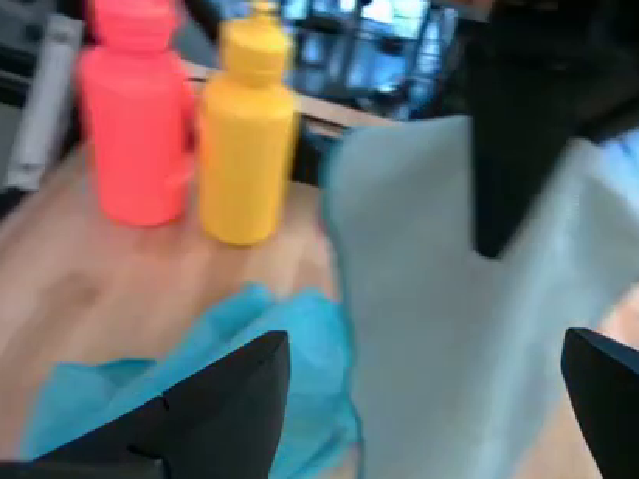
Of the two objects the orange bottle at (135, 90) and the teal cloth at (90, 392), the farther one from the fingertips is the orange bottle.
Toward the yellow bottle at (248, 103), the orange bottle at (135, 90) needs a camera-frame move of 0.075 meters right, 0.005 meters down and 0.013 meters forward.
